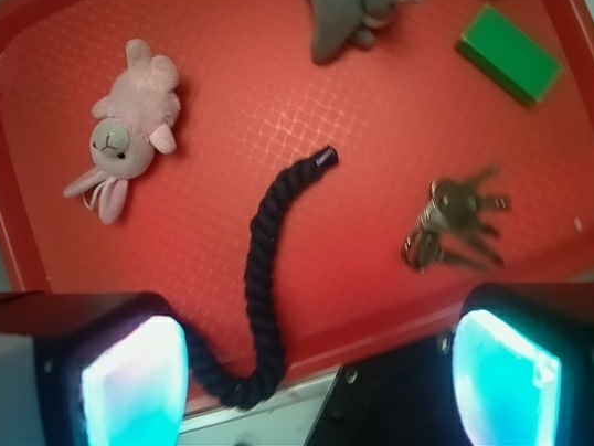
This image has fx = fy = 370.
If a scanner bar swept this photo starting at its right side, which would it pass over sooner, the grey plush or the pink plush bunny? the grey plush
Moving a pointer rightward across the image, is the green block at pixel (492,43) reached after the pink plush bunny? yes
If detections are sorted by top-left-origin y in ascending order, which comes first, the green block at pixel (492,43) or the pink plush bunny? the green block
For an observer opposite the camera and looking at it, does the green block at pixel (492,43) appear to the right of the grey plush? no
